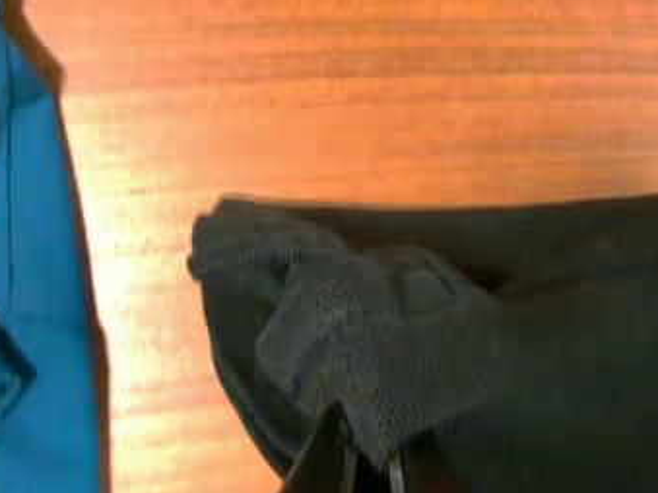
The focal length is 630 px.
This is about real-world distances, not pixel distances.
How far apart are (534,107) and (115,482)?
0.813 ft

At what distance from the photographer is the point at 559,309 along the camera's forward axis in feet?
0.806

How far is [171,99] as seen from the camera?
283 mm

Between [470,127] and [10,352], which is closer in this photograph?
[10,352]

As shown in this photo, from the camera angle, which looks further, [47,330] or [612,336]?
[47,330]

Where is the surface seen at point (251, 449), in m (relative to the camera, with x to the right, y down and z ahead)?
(-0.032, 0.085, 0.275)

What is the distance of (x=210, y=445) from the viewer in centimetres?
27.4

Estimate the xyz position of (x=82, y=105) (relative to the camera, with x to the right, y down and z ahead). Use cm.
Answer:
(-10.7, -6.2, 28.1)

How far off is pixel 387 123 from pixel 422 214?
0.045 meters

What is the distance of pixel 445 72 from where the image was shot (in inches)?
11.45

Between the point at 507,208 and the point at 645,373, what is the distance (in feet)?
0.300

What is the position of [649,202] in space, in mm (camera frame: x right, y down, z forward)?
(154, -21, 289)

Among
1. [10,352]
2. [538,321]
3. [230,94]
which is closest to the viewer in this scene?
[538,321]

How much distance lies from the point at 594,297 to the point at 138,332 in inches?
7.51

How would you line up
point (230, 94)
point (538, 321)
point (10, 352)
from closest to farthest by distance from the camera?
point (538, 321) < point (10, 352) < point (230, 94)

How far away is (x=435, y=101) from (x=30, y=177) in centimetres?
18.0

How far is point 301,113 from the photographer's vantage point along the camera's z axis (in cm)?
28.6

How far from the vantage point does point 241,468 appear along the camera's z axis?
27.4 cm

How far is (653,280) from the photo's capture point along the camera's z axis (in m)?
0.258

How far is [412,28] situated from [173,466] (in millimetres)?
222

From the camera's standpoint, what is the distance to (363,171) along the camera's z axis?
0.286 metres

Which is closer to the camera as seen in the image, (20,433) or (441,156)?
(20,433)

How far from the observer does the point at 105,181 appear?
280mm
